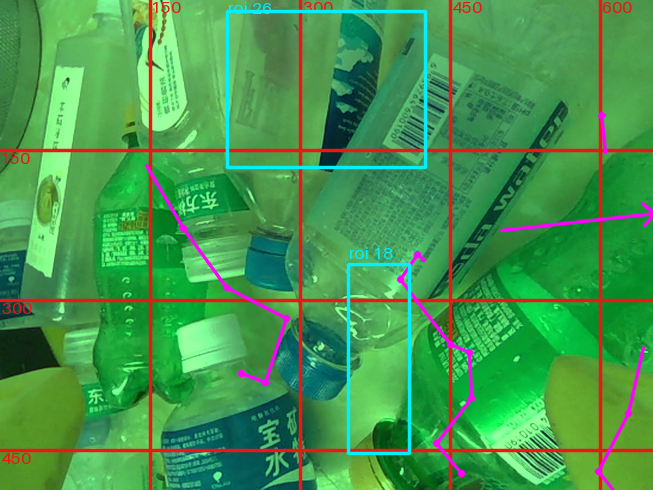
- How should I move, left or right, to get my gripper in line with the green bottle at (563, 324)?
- right
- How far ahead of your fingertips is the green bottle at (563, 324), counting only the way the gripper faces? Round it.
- 3 cm
